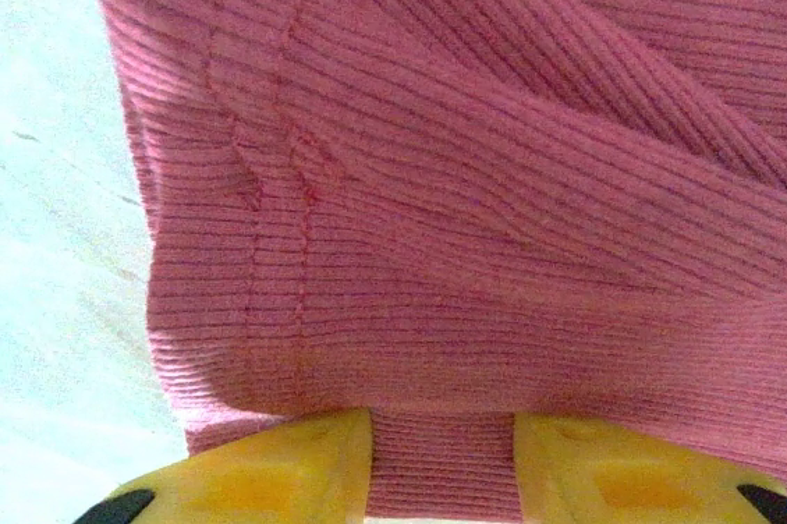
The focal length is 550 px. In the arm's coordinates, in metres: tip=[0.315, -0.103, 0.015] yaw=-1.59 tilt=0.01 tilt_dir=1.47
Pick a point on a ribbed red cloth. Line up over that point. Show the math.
Ribbed red cloth: pixel (488, 153)
Spot straight below the gripper: (442, 431)
Error right in the image: about 0.005 m
Error up in the image: about 0.050 m
Image right, in the arm's axes = (cos(yaw), sin(yaw)) = (cos(-1.59), sin(-1.59)) = (-0.019, -1.000)
Image up, in the arm's axes = (-sin(yaw), cos(yaw)) = (1.000, -0.019)
Move = error right * image right + error up * image up = 0.005 * (-0.019, -1.000) + 0.050 * (1.000, -0.019) = (0.050, -0.006) m
Target = tip + move = (0.315, -0.103) + (0.050, -0.006) = (0.365, -0.109) m
Distance to move = sqrt(0.050^2 + (-0.006)^2) = 0.050 m
Lined up already (within 0.02 m)? 0.050 >= 0.02, so no
